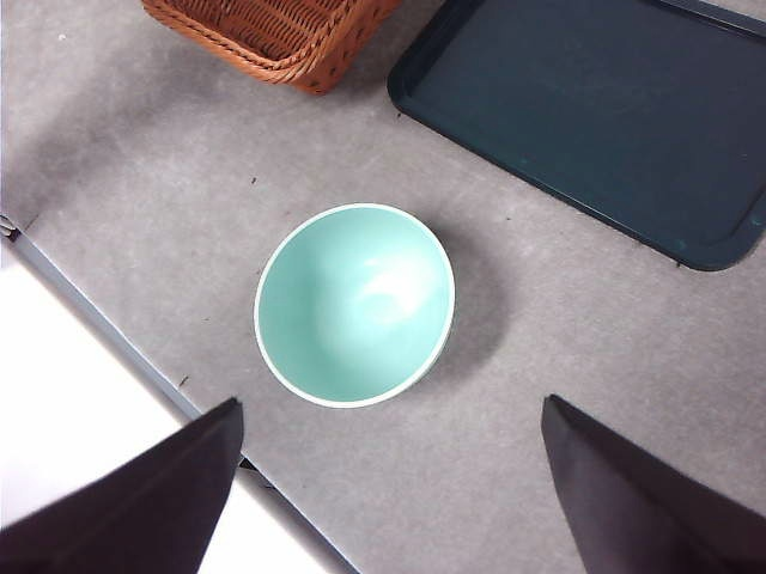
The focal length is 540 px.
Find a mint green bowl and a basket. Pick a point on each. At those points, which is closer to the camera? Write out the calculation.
Mint green bowl: at (356, 305), depth ≈ 35.9 cm
Basket: at (269, 36), depth ≈ 45.1 cm
Depths: 35.9 < 45.1
Answer: mint green bowl
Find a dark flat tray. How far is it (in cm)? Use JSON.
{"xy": [599, 114], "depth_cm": 35.6}
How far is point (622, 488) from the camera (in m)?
0.087
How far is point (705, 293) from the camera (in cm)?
30.8
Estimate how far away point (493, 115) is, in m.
0.377
